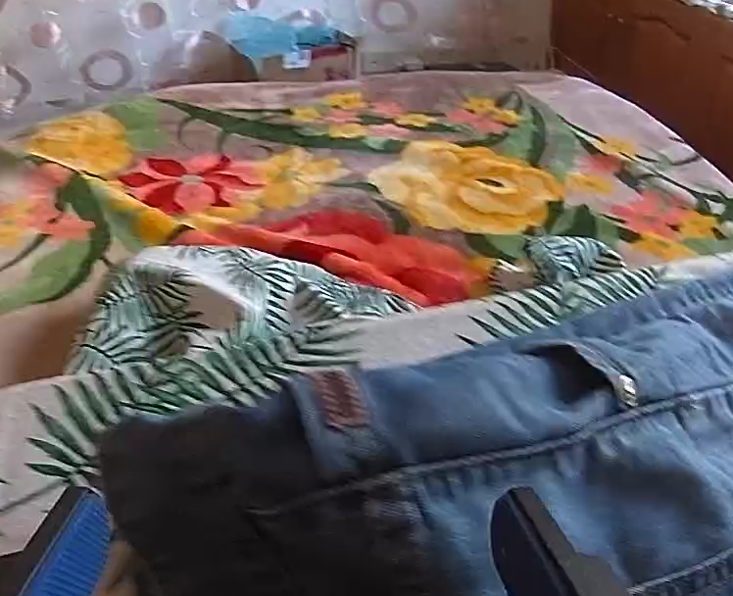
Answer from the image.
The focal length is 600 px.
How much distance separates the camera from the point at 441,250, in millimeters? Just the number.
781

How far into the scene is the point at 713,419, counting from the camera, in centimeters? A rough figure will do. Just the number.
19

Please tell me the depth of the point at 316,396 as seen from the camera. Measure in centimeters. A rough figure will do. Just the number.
16

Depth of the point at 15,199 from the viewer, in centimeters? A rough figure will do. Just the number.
80

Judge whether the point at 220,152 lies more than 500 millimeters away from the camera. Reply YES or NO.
YES.

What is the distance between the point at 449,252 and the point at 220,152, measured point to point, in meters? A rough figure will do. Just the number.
0.47

